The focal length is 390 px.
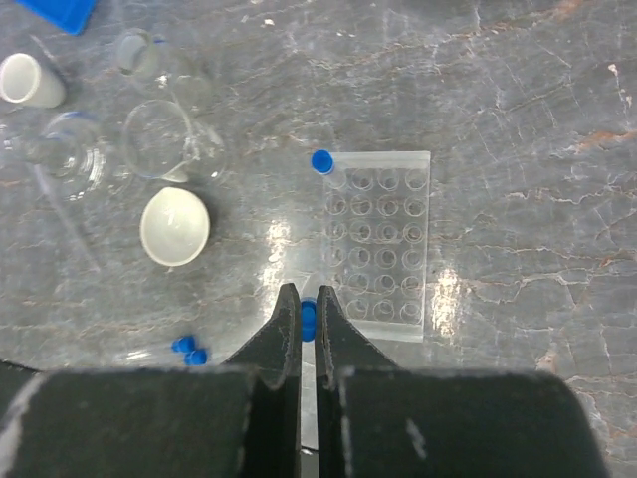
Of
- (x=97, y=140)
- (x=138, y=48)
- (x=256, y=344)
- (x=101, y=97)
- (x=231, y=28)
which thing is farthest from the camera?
(x=101, y=97)

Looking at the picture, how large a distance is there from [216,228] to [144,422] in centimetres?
31.9

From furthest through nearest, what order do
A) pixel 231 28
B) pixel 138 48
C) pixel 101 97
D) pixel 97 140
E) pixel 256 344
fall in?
pixel 101 97 → pixel 231 28 → pixel 97 140 → pixel 138 48 → pixel 256 344

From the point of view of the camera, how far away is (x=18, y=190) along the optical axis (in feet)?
1.29

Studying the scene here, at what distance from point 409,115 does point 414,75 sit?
1.24 inches

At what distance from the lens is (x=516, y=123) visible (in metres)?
0.29

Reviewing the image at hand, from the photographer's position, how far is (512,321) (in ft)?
0.94

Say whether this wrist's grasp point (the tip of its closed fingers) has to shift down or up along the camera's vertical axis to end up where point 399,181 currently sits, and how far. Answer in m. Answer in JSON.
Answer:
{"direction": "up", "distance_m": 0.066}

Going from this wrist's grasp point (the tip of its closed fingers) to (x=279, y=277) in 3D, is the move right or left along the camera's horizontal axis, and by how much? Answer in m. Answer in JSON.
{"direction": "left", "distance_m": 0.029}

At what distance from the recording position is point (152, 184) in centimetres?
35.7

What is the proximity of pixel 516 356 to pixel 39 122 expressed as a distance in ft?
1.59

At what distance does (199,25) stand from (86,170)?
16.3 centimetres

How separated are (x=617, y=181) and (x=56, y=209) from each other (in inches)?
19.02

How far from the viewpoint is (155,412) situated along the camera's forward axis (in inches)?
1.26

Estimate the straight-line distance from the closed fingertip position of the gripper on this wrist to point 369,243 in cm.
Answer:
16.8

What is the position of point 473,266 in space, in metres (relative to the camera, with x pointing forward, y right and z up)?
(0.292, 0.118, -0.020)

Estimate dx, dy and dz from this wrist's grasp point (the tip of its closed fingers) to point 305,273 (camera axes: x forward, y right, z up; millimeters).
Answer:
(173, -7, -7)

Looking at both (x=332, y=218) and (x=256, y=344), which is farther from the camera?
(x=332, y=218)

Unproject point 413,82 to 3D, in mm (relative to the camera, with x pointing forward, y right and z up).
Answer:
(304, 76, 124)

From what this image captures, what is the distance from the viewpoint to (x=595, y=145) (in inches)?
10.82

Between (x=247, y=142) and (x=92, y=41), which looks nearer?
(x=247, y=142)

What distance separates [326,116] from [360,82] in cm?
3.8

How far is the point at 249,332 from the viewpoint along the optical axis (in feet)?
1.09

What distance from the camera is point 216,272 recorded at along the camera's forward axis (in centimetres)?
34.1

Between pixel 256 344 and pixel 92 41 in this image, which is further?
pixel 92 41

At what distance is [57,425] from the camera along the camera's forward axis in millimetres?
31

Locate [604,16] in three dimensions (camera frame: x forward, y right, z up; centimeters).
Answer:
(27.5, 20.5, 15.9)
